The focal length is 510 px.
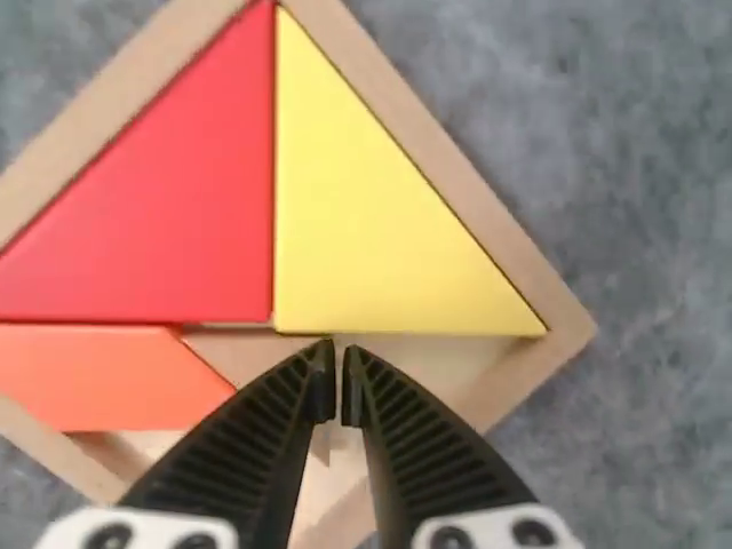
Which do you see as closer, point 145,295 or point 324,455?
point 145,295

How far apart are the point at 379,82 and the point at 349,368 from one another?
0.207 ft

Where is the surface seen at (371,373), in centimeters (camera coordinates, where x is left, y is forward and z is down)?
(0.1, 11.5, 2.2)

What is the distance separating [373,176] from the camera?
0.379 ft

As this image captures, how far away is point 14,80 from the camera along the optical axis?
0.358 ft

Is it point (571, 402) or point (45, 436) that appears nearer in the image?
point (45, 436)

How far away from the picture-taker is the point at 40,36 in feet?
0.35

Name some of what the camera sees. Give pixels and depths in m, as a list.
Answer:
- square wooden tray (570,329): 0.133 m

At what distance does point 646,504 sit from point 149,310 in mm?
155

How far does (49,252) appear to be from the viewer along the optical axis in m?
0.11

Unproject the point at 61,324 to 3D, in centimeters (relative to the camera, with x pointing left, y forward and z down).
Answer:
(6.9, 11.3, 1.1)

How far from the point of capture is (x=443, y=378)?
13.8cm

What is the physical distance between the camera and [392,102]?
0.11m

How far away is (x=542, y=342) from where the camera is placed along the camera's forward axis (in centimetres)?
13.3

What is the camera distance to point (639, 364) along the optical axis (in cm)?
14.9

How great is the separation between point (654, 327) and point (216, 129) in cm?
12.7

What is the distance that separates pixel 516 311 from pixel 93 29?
0.11m

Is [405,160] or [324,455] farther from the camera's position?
[324,455]
